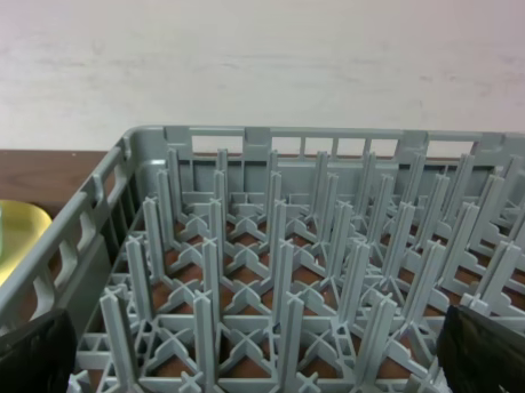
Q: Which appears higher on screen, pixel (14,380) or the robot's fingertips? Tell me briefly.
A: The robot's fingertips are higher in the image.
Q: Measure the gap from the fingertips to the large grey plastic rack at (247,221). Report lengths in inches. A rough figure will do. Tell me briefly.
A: That's about 13 inches.
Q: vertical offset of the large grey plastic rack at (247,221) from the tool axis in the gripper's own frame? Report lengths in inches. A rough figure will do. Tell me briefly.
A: Go 5 inches down.
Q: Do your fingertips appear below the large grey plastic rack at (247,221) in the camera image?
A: Yes.
